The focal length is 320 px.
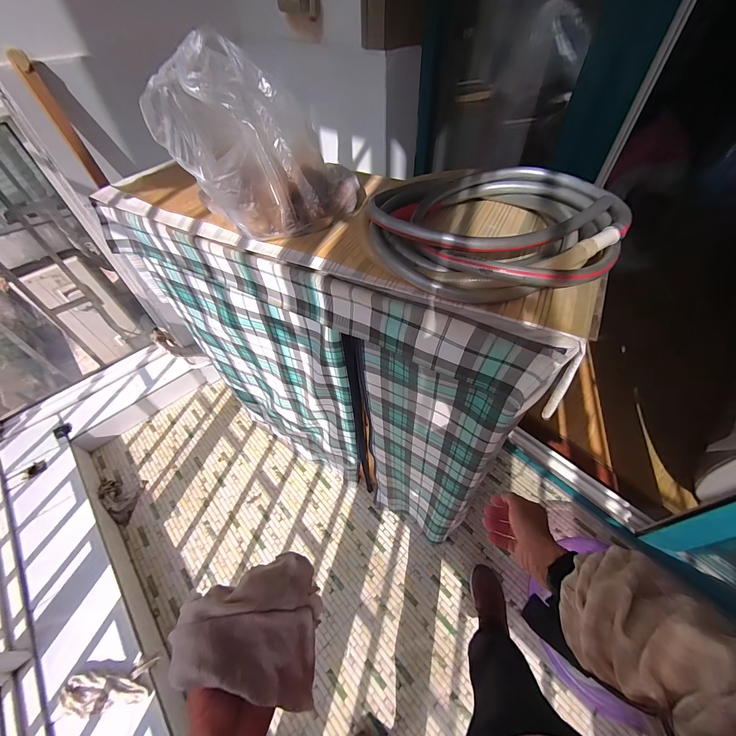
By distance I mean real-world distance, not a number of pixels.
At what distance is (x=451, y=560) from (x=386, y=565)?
227 mm

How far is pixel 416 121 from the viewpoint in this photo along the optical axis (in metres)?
0.817

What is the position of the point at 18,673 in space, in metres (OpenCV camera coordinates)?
(-0.965, 0.844, 0.873)

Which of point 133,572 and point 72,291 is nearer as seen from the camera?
point 133,572

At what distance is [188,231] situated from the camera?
59.1 cm

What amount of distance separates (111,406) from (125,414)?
0.071m

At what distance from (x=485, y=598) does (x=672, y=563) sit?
2.068 feet

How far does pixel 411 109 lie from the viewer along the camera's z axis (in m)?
0.793

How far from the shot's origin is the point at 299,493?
1.262m

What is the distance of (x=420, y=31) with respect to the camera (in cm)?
67.8

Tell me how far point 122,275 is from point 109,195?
725mm

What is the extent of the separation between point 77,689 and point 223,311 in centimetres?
108.5

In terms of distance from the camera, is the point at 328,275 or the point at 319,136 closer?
the point at 328,275

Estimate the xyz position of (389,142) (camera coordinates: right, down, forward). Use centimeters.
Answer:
(5.3, -56.5, 79.4)

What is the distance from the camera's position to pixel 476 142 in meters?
1.179

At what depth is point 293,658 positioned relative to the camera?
0.306 meters

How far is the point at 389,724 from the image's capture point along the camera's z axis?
863 mm

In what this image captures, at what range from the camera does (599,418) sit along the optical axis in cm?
143.2

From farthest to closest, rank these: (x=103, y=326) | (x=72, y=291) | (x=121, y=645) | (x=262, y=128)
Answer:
(x=103, y=326) > (x=72, y=291) > (x=121, y=645) > (x=262, y=128)

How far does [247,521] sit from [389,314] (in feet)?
3.638

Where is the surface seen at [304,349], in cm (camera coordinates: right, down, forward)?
(-14.0, -4.0, 70.0)

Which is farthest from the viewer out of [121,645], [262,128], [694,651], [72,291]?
[72,291]

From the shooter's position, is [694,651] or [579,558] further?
[579,558]
